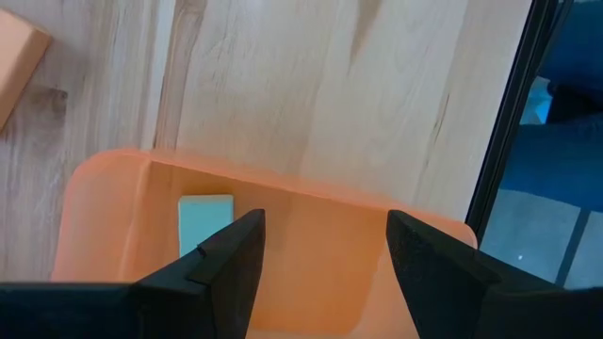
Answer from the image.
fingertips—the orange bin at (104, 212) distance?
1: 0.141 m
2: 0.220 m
1
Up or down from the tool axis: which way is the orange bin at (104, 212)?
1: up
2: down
2
